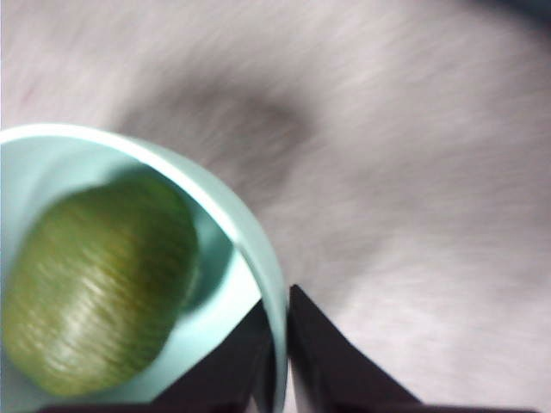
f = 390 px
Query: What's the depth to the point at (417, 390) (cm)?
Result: About 16.2 cm from the camera.
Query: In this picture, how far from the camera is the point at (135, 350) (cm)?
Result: Roughly 11.1 cm from the viewpoint.
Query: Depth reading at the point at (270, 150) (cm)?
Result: It's 15.0 cm away.
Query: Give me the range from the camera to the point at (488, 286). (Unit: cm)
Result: Maybe 14.9 cm.
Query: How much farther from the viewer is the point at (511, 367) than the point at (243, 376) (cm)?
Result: That's about 8.0 cm.
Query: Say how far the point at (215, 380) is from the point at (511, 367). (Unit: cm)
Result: Best guess: 13.5 cm.
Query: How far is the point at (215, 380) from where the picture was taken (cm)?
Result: The camera is 7.2 cm from the point at (215, 380).
